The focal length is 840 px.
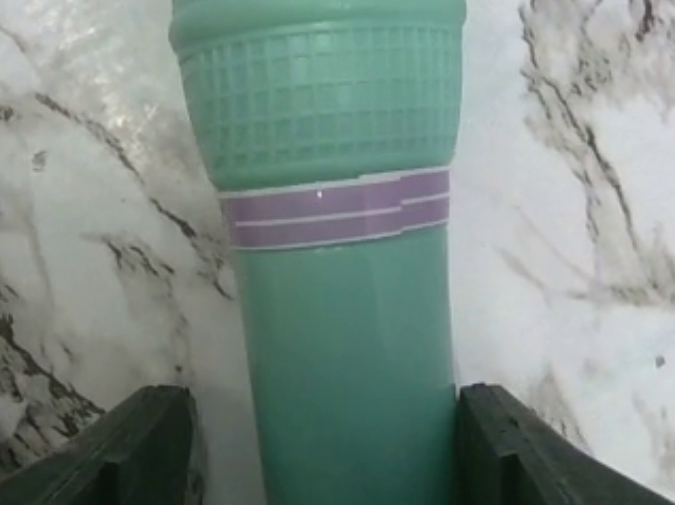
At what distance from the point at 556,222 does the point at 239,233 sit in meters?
0.070

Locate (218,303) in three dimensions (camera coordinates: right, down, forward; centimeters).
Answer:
(-2.2, 1.0, 15.5)

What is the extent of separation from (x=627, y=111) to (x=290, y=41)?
8.3 centimetres

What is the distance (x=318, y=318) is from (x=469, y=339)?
5.1cm

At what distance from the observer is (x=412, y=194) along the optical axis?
123 millimetres

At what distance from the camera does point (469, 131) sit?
161 mm

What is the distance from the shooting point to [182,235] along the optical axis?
0.153 m

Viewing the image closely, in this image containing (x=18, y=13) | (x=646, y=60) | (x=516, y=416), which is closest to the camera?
(x=516, y=416)

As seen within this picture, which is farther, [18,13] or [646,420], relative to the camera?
[646,420]

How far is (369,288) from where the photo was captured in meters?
0.121

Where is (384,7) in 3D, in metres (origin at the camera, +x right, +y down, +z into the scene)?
(0.006, -0.033, 0.114)

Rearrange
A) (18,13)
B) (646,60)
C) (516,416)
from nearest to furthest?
(516,416), (18,13), (646,60)

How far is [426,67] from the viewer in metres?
0.121

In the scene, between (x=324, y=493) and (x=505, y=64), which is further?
(x=505, y=64)

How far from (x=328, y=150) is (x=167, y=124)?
1.85 inches

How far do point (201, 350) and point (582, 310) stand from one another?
0.076 metres

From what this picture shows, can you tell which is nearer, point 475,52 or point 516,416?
point 516,416

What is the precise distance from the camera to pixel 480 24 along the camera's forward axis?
0.527 feet

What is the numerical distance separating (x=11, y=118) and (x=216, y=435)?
0.067 metres

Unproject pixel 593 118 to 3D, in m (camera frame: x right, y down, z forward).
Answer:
(0.051, -0.026, 0.165)

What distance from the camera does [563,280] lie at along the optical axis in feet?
0.544

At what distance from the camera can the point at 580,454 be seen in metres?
0.103

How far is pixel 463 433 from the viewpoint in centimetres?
13.7
